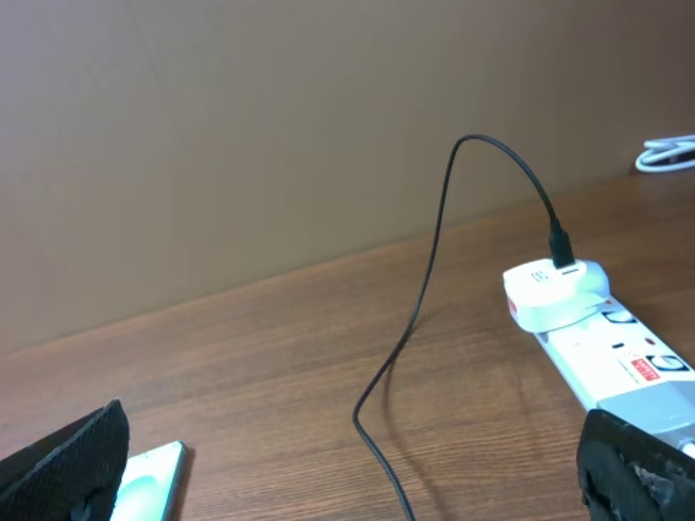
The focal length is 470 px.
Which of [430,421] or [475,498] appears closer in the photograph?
[475,498]

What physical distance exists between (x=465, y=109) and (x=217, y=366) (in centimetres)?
40.7

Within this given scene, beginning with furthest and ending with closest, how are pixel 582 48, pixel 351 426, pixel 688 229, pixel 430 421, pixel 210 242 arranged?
1. pixel 210 242
2. pixel 582 48
3. pixel 688 229
4. pixel 351 426
5. pixel 430 421

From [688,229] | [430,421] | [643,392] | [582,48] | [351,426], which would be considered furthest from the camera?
[582,48]

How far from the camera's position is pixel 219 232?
634 mm

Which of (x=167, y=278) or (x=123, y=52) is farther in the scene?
(x=167, y=278)

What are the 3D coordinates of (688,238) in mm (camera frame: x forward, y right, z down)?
(421, 312, -21)

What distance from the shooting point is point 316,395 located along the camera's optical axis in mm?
401

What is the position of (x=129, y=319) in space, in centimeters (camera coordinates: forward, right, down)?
(69.1, -32.0, 8.6)

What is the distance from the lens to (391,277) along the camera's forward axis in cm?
54.3

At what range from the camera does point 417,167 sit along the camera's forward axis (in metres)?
0.59

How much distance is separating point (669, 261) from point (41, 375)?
0.74 meters

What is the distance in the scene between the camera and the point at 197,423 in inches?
16.63

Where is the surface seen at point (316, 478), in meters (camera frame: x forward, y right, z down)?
(0.325, -0.021, 0.151)

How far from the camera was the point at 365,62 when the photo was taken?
538 mm

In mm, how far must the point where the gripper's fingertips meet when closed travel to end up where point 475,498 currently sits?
219

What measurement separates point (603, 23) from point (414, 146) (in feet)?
0.80

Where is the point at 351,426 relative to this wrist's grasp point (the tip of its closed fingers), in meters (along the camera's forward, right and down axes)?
(0.262, 0.002, 0.092)

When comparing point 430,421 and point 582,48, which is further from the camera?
point 582,48

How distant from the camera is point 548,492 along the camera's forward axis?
26.1cm

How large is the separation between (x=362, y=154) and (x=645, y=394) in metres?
0.41

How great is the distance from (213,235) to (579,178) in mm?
482

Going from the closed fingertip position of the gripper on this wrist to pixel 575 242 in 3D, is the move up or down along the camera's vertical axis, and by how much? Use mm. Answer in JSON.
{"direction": "up", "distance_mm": 53}

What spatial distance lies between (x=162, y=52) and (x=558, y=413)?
0.54 m

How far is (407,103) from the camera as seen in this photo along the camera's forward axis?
0.56 meters

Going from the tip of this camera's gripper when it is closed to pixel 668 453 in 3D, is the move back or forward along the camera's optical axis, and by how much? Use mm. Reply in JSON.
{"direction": "back", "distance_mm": 23}

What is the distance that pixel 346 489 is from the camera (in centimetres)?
30.8
